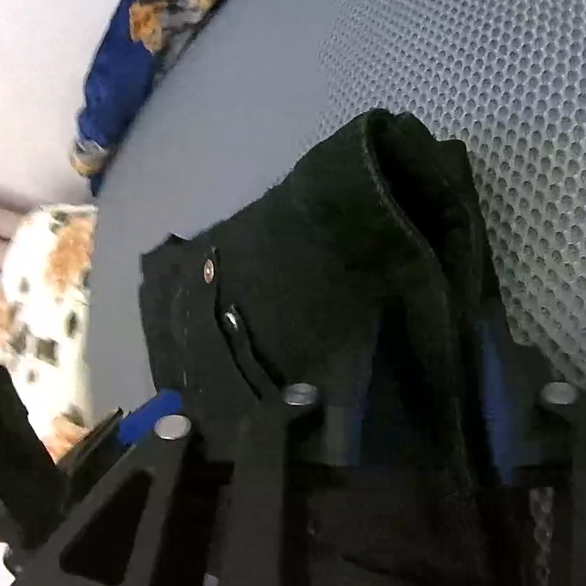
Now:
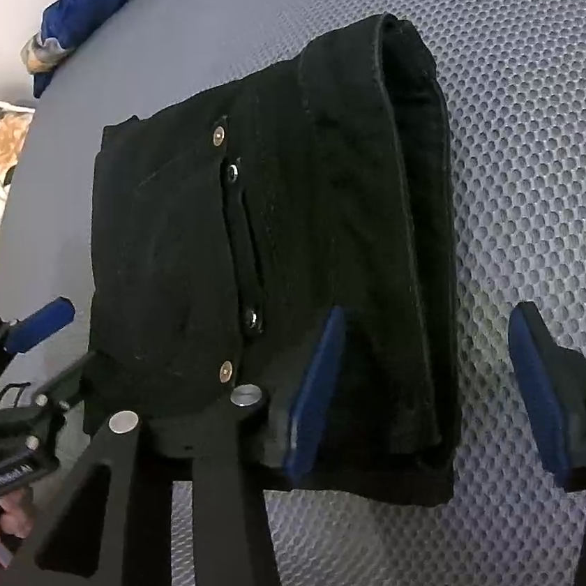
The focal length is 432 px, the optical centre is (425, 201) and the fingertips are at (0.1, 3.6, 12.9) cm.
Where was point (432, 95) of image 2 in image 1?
[462, 216]
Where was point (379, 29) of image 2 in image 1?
[367, 138]
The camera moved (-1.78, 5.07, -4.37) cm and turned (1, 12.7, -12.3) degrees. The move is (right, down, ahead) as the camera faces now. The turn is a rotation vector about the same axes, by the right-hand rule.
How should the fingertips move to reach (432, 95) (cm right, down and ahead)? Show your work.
Same point in image 1: (462, 216)
Lens distortion: small
Corrected for the turn = (462, 216) rotated by (-1, -12.7, 12.3) degrees = (362, 221)
Parallax in y = 221 − 95 = 126 px
Pixels from centre = 221 − 201 = 20 px
Depth = (focal length × move down − pixels from centre × move ahead) ÷ parallax = (432 × 5.07 − 20 × (-4.37)) ÷ 126 = (2190.24 − (-87.4)) ÷ 126 = 2277.64 ÷ 126 = 18.1 cm
Right of the camera = (x − centre x) × depth ÷ focal length = (432 − 425) × 18.1 ÷ 432 = 0.3 cm
Down from the camera = (y − centre y) × depth ÷ focal length = (95 − 201) × 18.1 ÷ 432 = -4.4 cm
Offset = (right, down, depth) − fingertips = (0.3, -4.4, 18.1) − (0.1, 3.6, 12.9) = (0.2, -8.0, 5.2) cm
Between the fingers? no
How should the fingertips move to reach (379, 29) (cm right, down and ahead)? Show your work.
Same point in image 1: (367, 138)
Lens distortion: too large to triangulate
Depth ≈ 15.8 cm
Right of the camera ≈ -1.8 cm
Down from the camera ≈ -6.7 cm
Offset = (right, down, depth) − fingertips = (-1.8, -6.7, 15.8) − (0.1, 3.6, 12.9) = (-1.9, -10.3, 2.9) cm
Between the fingers? no
